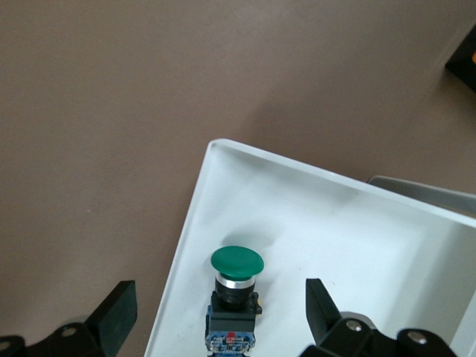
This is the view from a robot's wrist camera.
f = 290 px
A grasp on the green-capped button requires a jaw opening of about thirty-seven millimetres.
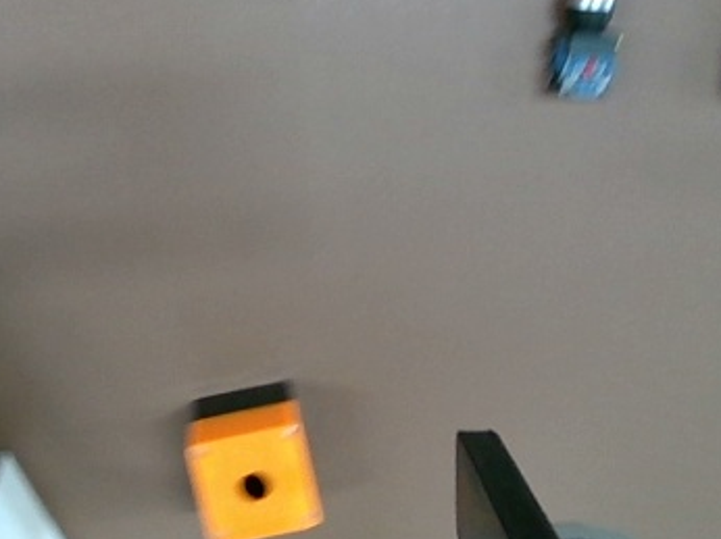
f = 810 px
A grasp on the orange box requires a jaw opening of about eighty-one millimetres.
